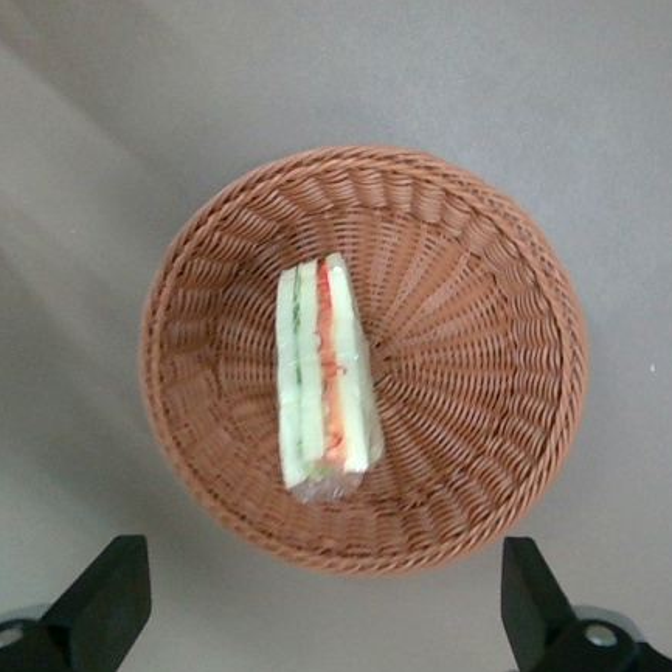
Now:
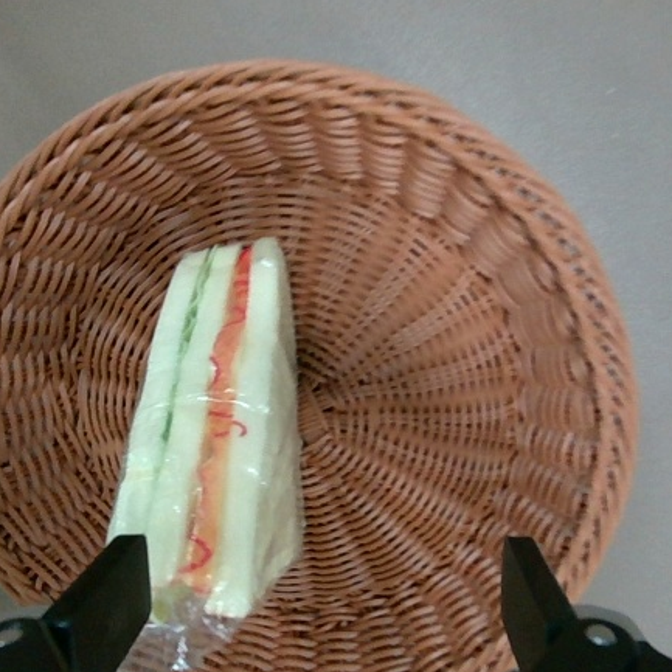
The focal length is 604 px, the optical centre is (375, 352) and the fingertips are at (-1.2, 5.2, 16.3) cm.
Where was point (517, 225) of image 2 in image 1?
[489, 221]
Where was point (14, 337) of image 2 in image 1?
[181, 343]
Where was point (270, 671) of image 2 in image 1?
[374, 538]
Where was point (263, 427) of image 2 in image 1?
[355, 367]
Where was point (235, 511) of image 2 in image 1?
[350, 415]
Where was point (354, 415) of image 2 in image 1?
[405, 359]
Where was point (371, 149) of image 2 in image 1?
[390, 188]
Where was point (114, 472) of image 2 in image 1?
[249, 424]
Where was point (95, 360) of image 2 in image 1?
[228, 351]
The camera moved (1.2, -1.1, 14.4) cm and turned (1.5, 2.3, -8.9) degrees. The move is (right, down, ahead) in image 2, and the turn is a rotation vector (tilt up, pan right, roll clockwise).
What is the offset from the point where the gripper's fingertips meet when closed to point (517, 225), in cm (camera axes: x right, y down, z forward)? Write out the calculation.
Match in image 1: (489, 221)
Lens distortion: small
Corrected for the turn = (489, 221) rotated by (-1.5, -2.3, 8.9) degrees = (481, 255)
Parallax in x = 481 - 517 = -36 px
Pixels from centre = 481 - 375 = 106 px
Depth = (focal length * move right - pixels from centre * move ahead) / parallax = (604 * 1.2 - 106 * 14.4) / (-36) = (724.8 - 1526.4) / (-36) = -801.6 / (-36) = 22.3 cm
Right of the camera = (x - centre x) * depth / focal length = (517 - 375) * 22.3 / 604 = 5.2 cm
Down from the camera = (y - centre y) * depth / focal length = (225 - 352) * 22.3 / 604 = -4.7 cm
From the fingertips = (right, down, depth) - fingertips = (5.2, -4.7, 22.3) - (-1.2, 5.2, 16.3) = (6.4, -9.9, 6.0) cm
If I closed now, would that point be between the fingertips? no
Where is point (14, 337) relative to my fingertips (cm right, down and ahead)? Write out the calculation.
Match in image 1: (181, 343)
Lens distortion: small
Corrected for the turn = (181, 343) rotated by (-1.5, -2.3, 8.9) degrees = (157, 327)
Parallax in x = 157 - 14 = 143 px
Pixels from centre = 157 - 375 = -218 px
Depth = (focal length * move right - pixels from centre * move ahead) / parallax = (604 * 1.2 - (-218) * 14.4) / 143 = (724.8 - (-3139.2)) / 143 = 3864 / 143 = 27.0 cm
Right of the camera ≈ -16.3 cm
Down from the camera ≈ -0.7 cm
From the fingertips = (right, down, depth) - fingertips = (-16.3, -0.7, 27.0) - (-1.2, 5.2, 16.3) = (-15.1, -5.9, 10.7) cm
If I closed now, would that point be between the fingertips? no
